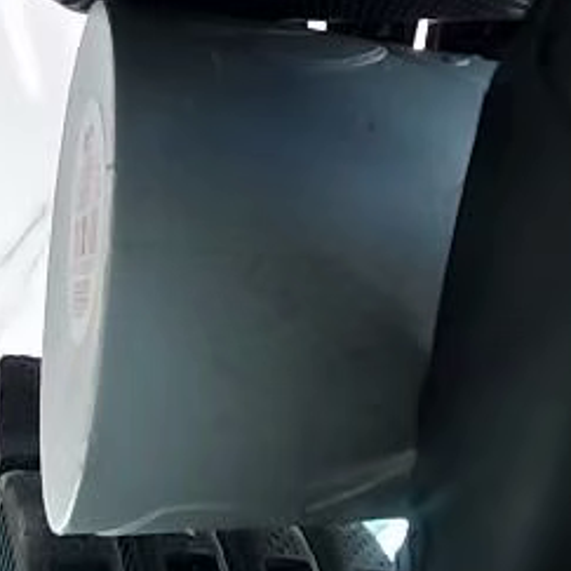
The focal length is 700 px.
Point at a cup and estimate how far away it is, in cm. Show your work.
Pixel: (247, 297)
Edges: (212, 529), (289, 32)
Span in the image = sqrt((289 - 212)^2 + (529 - 32)^2) = 503 px
Physical span ≈ 5.4 cm
Depth = focal length * physical span / span in the image = 700 * 5.4 / 503 = 7.5 cm
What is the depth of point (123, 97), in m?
0.07
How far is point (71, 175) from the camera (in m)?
0.09
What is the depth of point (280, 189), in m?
0.07
